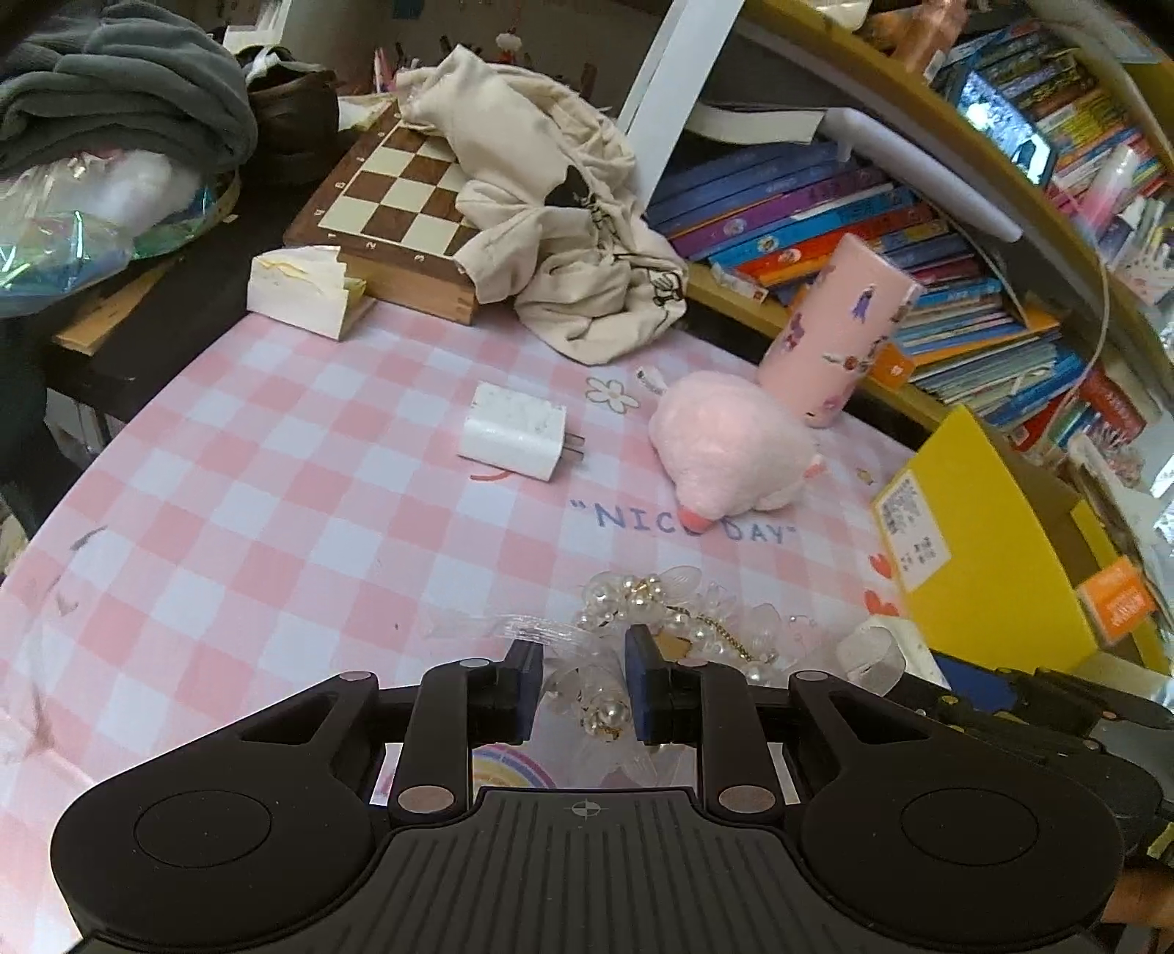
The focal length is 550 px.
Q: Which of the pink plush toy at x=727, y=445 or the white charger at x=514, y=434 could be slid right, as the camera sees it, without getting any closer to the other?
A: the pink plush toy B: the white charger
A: A
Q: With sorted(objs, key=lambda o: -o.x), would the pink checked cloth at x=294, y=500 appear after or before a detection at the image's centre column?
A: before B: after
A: B
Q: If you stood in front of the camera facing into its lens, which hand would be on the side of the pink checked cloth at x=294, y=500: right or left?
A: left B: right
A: B
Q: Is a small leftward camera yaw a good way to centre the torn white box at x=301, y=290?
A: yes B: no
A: A
